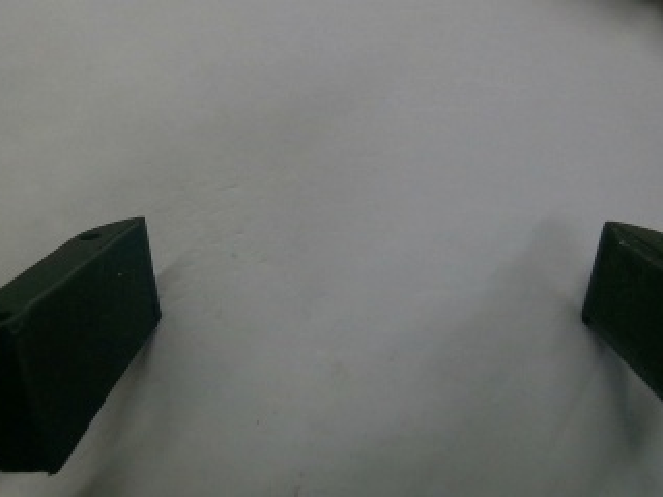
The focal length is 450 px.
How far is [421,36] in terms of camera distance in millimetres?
133

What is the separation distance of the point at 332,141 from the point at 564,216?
0.06 m

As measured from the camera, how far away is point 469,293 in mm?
99

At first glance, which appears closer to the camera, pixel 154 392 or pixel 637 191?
pixel 154 392

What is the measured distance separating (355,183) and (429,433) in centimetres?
5.9

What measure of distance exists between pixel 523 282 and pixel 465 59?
0.07 meters

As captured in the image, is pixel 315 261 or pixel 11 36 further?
pixel 11 36

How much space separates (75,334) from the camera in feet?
0.21

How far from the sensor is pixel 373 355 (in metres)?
0.09

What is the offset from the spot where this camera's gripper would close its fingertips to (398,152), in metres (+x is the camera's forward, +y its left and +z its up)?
(0.004, -0.005, 0.027)

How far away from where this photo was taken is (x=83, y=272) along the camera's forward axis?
2.67 inches

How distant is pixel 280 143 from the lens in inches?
4.57

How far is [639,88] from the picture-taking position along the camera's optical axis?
126 mm

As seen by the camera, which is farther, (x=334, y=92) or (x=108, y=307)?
(x=334, y=92)

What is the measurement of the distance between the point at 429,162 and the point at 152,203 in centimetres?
6.9

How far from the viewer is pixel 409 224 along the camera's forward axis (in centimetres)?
10.7

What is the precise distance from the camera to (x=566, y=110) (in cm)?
12.2

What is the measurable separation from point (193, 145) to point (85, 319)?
0.198ft

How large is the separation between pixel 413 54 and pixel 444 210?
0.170 feet

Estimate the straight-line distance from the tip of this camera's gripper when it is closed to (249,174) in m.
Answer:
0.04

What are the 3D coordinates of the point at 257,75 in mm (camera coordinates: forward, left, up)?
(126, 20, 48)

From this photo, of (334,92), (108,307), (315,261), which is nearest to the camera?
(108,307)

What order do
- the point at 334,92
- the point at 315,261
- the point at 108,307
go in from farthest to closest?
the point at 334,92 > the point at 315,261 > the point at 108,307

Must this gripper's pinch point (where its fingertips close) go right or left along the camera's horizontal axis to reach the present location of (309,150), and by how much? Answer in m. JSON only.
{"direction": "left", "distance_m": 0.018}

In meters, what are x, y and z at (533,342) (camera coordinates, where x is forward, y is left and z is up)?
(0.095, -0.043, -0.020)

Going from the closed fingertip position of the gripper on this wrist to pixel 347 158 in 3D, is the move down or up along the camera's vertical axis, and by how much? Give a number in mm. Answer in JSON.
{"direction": "up", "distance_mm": 25}

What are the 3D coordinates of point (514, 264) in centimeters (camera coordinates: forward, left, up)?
(10.2, -4.2, -0.4)
